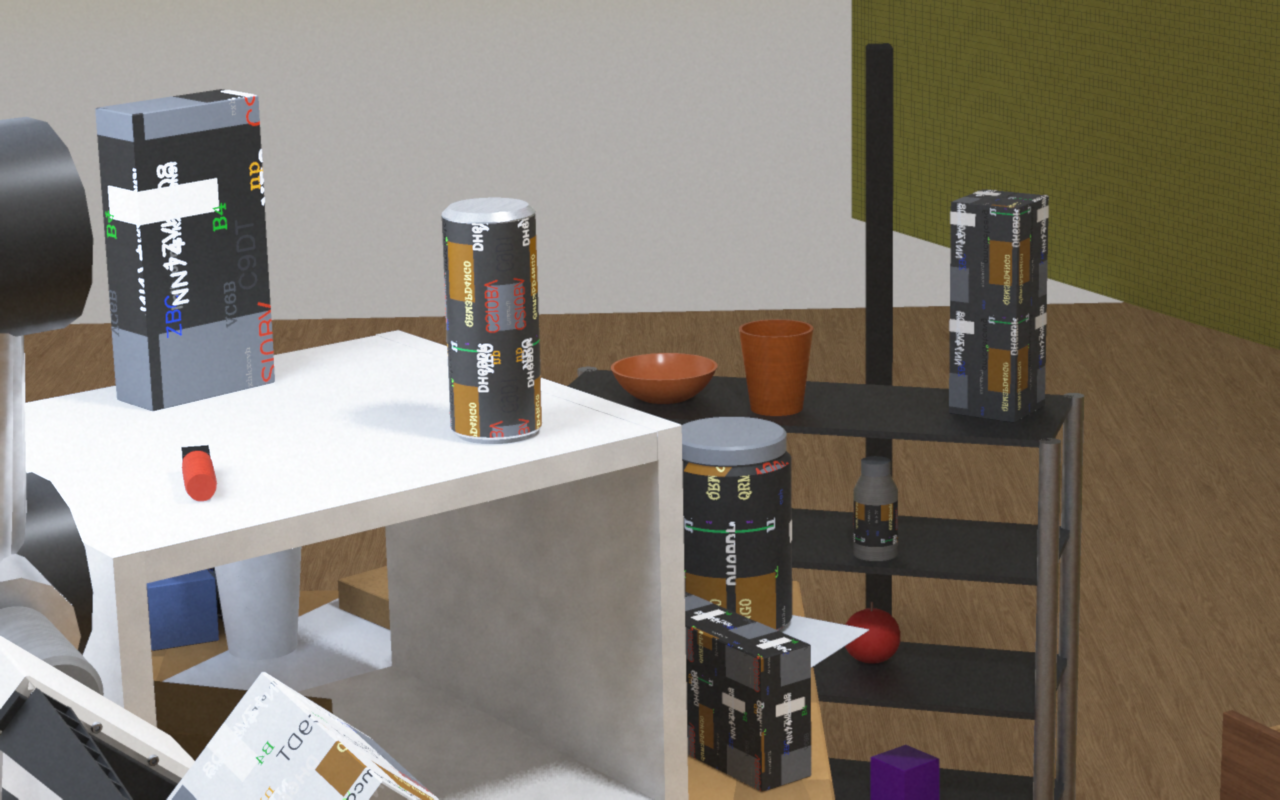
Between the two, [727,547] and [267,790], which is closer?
[267,790]

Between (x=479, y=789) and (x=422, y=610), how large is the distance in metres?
0.193

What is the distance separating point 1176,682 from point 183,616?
93.71 inches

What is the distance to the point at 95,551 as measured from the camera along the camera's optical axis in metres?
1.408

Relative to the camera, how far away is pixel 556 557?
5.585 feet

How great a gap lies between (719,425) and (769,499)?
0.073 meters

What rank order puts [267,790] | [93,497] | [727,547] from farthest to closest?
[727,547] → [93,497] → [267,790]

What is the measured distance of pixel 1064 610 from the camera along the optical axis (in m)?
2.936

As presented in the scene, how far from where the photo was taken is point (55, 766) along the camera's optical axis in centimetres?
110.5

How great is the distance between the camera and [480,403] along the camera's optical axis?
61.65 inches

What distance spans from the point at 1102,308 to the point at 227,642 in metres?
4.555

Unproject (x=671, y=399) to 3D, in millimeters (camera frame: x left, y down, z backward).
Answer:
(-33, -1, -2871)

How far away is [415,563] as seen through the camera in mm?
1841

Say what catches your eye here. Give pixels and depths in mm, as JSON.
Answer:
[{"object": "box", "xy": [186, 247], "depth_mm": 1652}, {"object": "can", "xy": [492, 320], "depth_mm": 1552}]

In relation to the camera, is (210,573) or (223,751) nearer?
(223,751)

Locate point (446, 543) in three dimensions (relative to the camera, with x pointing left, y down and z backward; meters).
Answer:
(0.126, 0.094, -1.804)

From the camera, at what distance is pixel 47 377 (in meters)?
5.909

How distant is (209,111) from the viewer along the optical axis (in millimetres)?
1646
